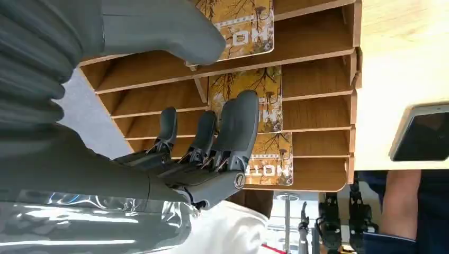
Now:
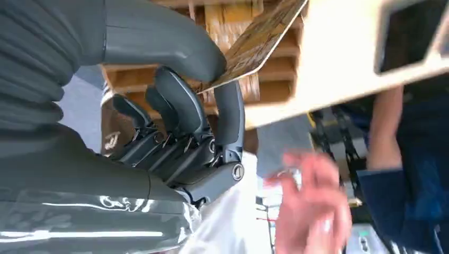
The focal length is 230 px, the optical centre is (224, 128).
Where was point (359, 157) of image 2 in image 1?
[363, 204]
